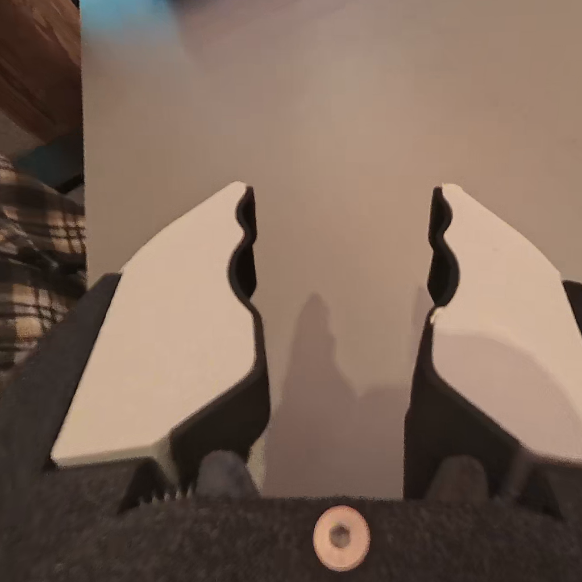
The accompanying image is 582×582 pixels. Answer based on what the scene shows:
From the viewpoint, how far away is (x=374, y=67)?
345mm

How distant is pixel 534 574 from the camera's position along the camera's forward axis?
0.161 ft

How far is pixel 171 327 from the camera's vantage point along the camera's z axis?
0.276 ft

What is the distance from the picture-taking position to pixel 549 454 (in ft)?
0.20

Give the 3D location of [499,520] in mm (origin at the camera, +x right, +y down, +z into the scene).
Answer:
(24, 25, 53)

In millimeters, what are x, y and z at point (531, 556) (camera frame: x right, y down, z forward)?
(26, 27, 50)

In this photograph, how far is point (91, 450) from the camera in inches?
2.70

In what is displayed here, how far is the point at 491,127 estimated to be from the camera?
0.929 ft

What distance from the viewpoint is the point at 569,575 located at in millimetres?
49

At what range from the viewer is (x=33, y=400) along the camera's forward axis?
75 millimetres

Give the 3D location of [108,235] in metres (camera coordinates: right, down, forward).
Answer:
(-0.138, -0.049, 0.372)

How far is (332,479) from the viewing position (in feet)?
0.79
